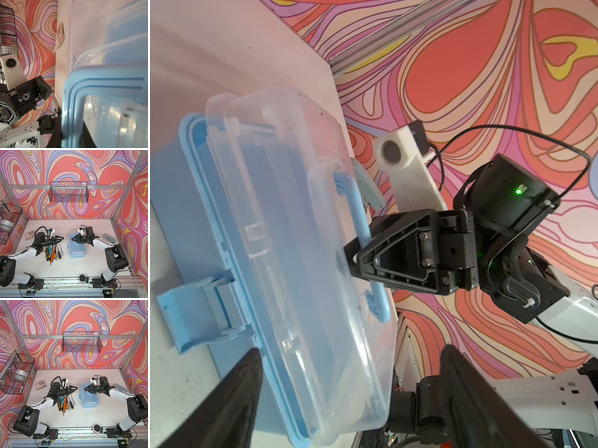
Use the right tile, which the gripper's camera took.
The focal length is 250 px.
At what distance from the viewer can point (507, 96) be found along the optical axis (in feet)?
2.132

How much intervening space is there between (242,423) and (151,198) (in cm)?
19.4

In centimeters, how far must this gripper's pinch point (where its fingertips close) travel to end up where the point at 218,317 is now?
12.5

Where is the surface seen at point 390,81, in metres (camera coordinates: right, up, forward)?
(0.044, 0.382, 0.719)

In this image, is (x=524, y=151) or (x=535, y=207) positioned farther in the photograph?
(x=524, y=151)

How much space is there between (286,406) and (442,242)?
0.169 meters

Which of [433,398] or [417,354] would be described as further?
[417,354]

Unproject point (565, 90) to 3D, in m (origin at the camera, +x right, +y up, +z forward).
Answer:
(0.434, 0.287, 0.618)

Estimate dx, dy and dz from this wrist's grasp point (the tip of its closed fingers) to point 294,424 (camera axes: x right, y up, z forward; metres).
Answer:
(-0.046, -0.081, 0.078)

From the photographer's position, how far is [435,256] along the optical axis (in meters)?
0.224

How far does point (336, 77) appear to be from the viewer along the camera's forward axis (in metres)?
0.760

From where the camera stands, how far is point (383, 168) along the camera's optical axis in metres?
0.242

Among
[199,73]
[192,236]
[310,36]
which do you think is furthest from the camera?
[310,36]

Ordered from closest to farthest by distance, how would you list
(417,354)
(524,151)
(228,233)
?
1. (228,233)
2. (524,151)
3. (417,354)

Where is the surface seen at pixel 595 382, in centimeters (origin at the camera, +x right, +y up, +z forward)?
(30.7, -20.8, 38.7)

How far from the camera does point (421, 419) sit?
0.422 metres

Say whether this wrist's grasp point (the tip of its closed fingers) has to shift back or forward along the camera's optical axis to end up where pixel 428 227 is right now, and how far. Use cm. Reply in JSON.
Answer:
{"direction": "forward", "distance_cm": 12.6}

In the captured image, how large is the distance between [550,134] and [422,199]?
561 millimetres

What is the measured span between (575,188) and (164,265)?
0.787 m

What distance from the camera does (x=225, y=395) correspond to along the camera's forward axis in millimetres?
65

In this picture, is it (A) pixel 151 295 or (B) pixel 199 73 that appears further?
(B) pixel 199 73

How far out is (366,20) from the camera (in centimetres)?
62.6

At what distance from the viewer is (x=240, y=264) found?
0.161 meters

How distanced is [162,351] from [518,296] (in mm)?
331

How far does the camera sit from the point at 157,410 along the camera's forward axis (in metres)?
0.167

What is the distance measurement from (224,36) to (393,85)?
49.3cm

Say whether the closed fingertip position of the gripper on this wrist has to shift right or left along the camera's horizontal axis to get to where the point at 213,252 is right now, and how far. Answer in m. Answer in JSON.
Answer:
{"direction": "left", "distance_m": 0.108}
